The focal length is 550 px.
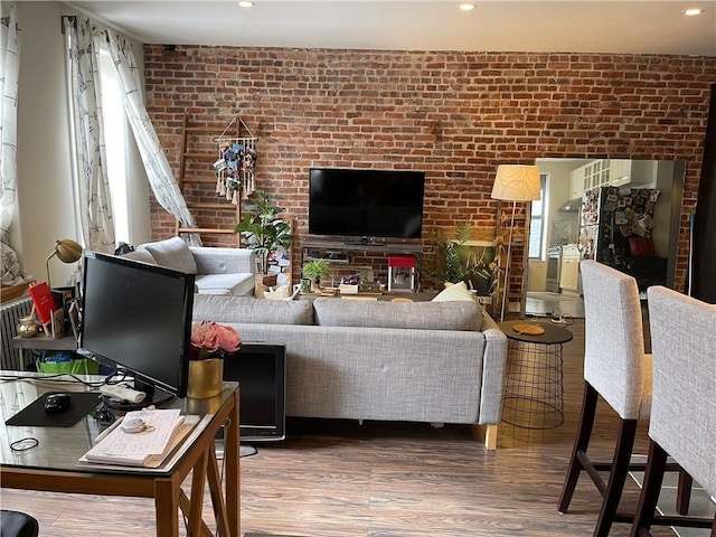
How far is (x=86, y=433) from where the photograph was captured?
1406mm

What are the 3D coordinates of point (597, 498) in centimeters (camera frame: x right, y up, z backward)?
(106, -102, -244)

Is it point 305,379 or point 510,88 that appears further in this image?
point 510,88

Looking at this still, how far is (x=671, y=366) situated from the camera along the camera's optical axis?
5.25 ft

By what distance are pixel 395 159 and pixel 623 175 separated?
2.32 m

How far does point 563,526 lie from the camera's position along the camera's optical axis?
2.22 metres

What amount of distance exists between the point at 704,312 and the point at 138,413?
58.4 inches

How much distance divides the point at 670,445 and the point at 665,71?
5102 mm

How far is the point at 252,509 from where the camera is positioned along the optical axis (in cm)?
228

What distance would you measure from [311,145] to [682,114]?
12.5ft

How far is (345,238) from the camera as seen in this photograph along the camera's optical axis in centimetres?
584

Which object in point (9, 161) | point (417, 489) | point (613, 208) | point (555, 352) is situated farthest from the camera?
point (613, 208)

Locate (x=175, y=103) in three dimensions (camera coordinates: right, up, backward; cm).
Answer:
(-193, 174, -581)

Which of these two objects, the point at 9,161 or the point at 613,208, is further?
the point at 613,208

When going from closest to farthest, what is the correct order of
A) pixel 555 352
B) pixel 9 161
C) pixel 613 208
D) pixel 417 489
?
pixel 417 489 < pixel 9 161 < pixel 555 352 < pixel 613 208

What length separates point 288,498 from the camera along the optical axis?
2367 millimetres

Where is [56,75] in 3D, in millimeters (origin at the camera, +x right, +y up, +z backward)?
(-2275, 1456, -4152)

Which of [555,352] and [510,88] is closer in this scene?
[555,352]

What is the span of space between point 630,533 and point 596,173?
14.2 feet

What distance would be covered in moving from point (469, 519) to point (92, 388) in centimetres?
154

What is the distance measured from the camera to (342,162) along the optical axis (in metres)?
5.87

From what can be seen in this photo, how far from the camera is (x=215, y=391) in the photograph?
1.61 meters

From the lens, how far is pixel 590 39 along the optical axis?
4.94m
